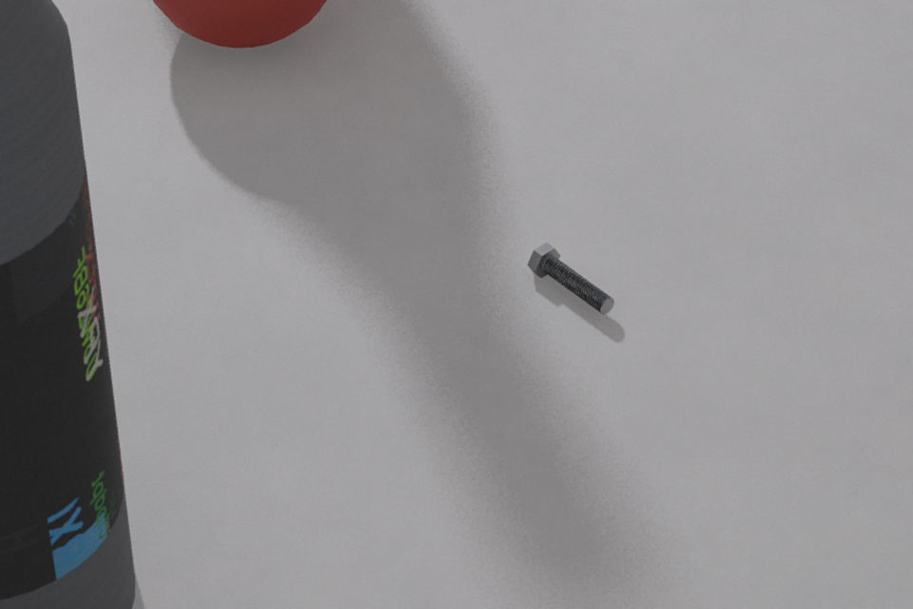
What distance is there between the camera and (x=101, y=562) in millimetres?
711

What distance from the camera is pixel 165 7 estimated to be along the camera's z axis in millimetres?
904

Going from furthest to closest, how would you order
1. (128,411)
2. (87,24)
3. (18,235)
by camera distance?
(87,24) > (128,411) > (18,235)

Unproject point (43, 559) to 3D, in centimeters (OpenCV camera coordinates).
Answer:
(-10.5, 6.5, 69.0)

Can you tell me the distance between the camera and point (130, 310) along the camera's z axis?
0.831 metres

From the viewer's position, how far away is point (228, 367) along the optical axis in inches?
31.99

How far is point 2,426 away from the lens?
65.4 centimetres

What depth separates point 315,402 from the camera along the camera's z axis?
802mm

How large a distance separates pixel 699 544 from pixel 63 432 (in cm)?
19.2

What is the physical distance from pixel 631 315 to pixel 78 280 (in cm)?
23.0

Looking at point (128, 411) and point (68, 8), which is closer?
point (128, 411)

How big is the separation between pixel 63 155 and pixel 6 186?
2.0 cm

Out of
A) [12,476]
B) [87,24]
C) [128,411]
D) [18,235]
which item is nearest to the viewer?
[18,235]

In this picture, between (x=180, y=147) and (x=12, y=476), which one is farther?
(x=180, y=147)

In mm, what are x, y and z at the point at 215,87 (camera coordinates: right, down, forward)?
(-81, -73, 912)

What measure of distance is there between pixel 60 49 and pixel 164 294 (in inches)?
8.92

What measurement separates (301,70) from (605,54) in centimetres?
10.4

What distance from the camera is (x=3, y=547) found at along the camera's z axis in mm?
680

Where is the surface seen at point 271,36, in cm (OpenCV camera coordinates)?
(-6.2, -9.0, 90.7)

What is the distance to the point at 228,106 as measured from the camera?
90.4 centimetres

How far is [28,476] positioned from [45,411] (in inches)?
0.77

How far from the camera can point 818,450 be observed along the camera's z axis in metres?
0.787
